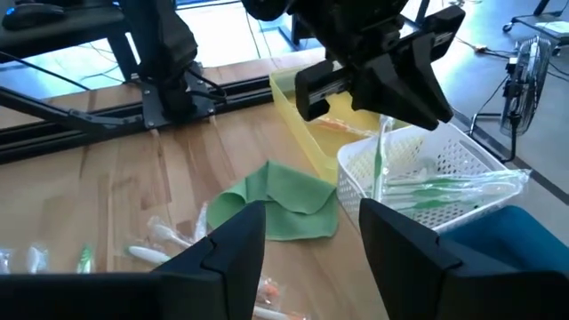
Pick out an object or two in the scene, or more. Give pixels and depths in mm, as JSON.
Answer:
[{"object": "white basket", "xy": [462, 164], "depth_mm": 413}, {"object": "green toothbrush", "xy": [379, 169], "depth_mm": 386}]

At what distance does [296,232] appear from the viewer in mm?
386

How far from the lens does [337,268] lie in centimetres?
35.8

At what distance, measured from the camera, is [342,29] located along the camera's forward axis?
0.268 metres

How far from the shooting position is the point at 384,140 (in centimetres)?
40.1

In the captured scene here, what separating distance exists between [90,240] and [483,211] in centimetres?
49.0

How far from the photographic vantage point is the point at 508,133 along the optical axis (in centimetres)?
159.5

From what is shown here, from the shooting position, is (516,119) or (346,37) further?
(516,119)

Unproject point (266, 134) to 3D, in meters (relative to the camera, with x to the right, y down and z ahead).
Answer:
(-0.044, -0.046, 0.527)

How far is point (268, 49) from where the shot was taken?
8.106 feet

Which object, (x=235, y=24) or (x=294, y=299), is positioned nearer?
(x=294, y=299)

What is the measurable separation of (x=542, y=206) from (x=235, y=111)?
5.371 ft

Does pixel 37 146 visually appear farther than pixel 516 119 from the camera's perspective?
No

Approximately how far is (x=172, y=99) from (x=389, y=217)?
0.498 m

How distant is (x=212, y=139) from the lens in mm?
517

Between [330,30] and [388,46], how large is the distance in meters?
0.057

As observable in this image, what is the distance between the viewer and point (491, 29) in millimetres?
2888

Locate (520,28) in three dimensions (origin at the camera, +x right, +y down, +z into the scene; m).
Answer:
(2.332, -1.335, 2.888)
